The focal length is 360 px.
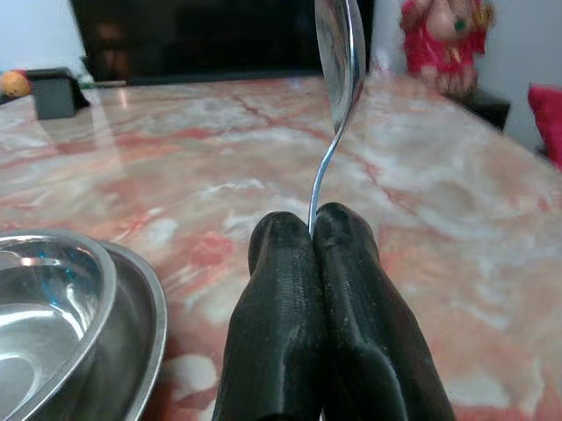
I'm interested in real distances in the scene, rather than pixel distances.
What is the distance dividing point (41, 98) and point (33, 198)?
351mm

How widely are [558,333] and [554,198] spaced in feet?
0.564

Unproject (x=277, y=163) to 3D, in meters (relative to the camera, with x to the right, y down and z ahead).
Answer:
(-0.007, -0.053, 0.403)

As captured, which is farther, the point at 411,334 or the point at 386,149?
the point at 386,149

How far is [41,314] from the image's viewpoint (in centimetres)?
19.9

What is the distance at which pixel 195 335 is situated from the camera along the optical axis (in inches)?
8.04

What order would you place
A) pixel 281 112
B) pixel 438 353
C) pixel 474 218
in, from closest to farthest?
pixel 438 353 → pixel 474 218 → pixel 281 112

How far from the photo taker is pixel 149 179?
1.260ft

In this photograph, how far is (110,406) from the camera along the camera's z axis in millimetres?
149

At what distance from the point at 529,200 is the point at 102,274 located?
1.133 ft

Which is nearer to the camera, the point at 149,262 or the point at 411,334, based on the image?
the point at 411,334

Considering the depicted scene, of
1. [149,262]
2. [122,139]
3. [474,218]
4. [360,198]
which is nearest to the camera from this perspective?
[149,262]

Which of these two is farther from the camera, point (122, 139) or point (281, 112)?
point (281, 112)

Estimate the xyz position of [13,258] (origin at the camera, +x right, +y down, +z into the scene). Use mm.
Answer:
(-156, 28, 202)

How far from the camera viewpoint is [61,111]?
619mm

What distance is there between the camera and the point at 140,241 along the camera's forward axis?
0.286 meters

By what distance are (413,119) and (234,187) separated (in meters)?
0.307

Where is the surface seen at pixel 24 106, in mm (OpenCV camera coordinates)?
(-530, -213, 715)

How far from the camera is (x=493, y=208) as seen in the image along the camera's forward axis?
0.305 m

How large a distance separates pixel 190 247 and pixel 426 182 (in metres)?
0.234

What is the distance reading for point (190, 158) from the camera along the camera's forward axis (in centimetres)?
42.9

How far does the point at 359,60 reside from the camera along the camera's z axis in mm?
102

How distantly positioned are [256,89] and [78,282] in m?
0.608
